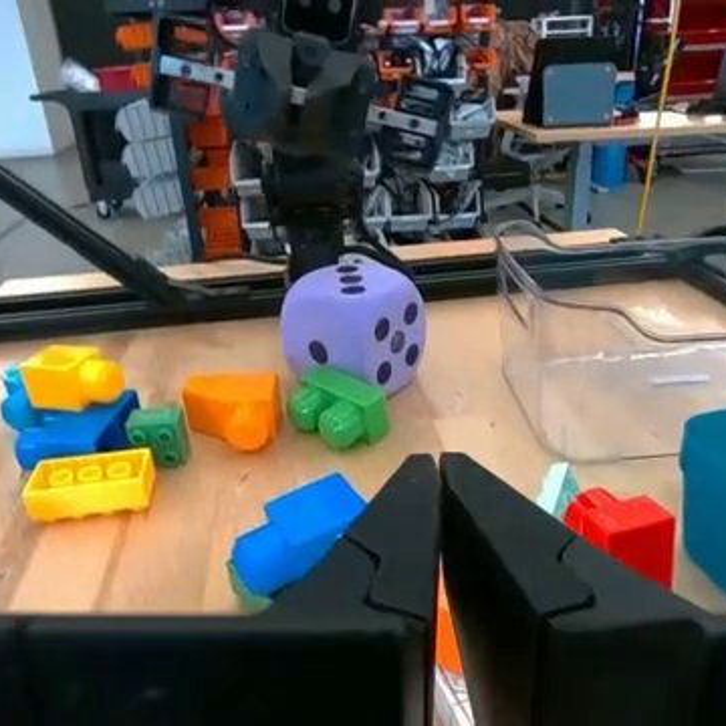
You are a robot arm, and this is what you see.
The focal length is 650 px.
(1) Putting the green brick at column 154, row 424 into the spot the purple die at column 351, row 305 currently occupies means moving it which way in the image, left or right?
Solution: right
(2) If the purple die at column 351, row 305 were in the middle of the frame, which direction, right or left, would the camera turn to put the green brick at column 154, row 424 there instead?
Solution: left
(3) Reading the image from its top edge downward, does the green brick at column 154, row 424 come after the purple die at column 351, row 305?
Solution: yes
